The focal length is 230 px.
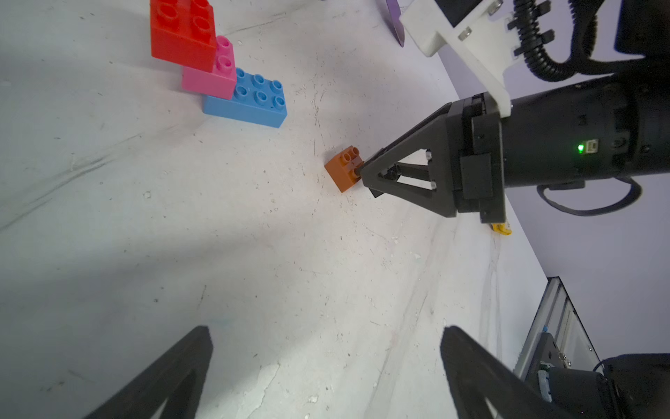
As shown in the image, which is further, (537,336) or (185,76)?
(537,336)

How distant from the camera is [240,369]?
14.2cm

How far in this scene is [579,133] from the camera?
0.130m

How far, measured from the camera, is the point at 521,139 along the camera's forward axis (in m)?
0.144

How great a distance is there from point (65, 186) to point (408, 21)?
22.0 cm

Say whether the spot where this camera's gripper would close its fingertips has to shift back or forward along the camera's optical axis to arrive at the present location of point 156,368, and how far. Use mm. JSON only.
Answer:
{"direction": "back", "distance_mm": 25}

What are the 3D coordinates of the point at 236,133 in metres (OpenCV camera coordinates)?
(-0.076, -0.056, 0.193)

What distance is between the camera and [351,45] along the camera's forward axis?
1.146 ft

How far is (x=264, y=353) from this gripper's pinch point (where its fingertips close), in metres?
0.081

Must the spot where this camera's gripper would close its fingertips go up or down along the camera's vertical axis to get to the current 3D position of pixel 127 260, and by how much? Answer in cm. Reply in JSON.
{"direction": "up", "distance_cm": 2.3}

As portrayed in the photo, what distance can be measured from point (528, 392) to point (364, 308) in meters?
0.152

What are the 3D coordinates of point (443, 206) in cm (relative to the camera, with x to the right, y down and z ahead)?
(8.4, 0.0, 17.3)

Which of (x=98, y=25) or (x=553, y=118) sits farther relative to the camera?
(x=98, y=25)

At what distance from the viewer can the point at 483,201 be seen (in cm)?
14.9

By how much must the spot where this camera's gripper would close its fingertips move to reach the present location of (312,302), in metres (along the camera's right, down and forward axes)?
(-0.013, 0.019, 0.087)

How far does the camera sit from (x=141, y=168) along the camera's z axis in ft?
0.482

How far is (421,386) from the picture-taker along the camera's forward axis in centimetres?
21.5

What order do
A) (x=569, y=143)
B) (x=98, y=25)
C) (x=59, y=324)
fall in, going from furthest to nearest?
1. (x=98, y=25)
2. (x=569, y=143)
3. (x=59, y=324)

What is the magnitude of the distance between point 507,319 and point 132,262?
448 mm

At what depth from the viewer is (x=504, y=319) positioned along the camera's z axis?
0.342 metres

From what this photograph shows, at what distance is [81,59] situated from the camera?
0.147m

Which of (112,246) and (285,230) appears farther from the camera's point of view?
(285,230)

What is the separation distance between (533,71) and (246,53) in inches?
9.07

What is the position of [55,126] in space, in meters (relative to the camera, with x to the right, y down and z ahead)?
(-0.152, -0.042, 0.130)

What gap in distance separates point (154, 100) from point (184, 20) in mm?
59

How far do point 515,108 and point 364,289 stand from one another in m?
0.169

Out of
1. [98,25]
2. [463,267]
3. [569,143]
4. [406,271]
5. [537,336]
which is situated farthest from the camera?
[537,336]
